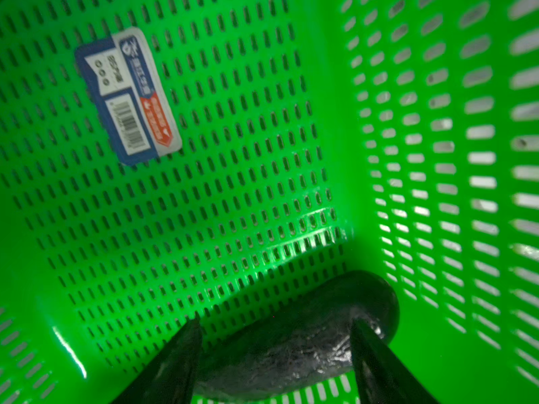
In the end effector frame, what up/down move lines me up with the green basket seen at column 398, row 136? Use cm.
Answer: up: 7
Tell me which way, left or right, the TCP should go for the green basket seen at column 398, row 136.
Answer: right
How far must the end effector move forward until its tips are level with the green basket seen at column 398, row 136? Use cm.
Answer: 5
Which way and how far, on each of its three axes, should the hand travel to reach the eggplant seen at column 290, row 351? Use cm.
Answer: right: 1, then down: 4, then forward: 2
